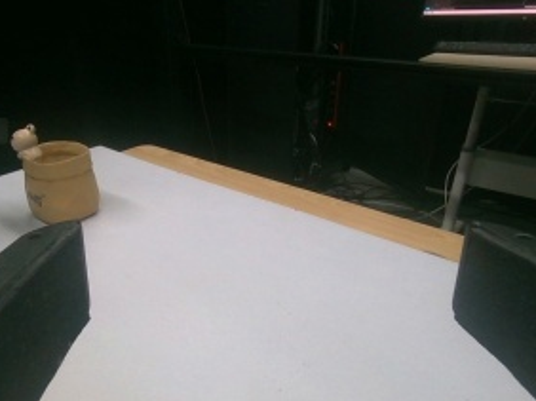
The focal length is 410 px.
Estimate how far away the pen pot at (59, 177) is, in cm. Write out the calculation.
Physical span ~ 7.5 cm
Edges: (25, 186), (94, 176)
Span in pixels = sqrt((94 - 25)**2 + (186 - 176)**2) = 70 px
Depth = focal length * physical span / span in pixels = 410 * 7.5 / 70 = 43.9 cm
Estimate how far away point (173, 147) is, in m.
1.647
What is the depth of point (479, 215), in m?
1.836
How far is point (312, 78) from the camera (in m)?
2.106
